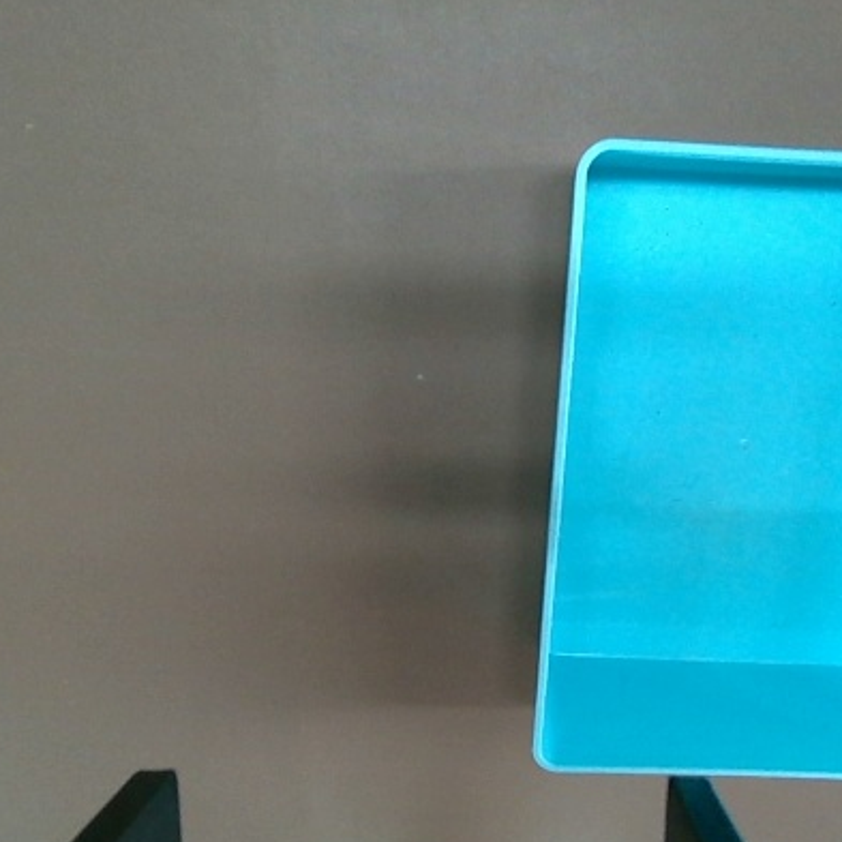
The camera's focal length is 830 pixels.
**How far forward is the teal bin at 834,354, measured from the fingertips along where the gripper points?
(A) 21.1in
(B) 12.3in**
B

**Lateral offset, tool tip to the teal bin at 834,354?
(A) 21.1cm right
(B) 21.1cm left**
A

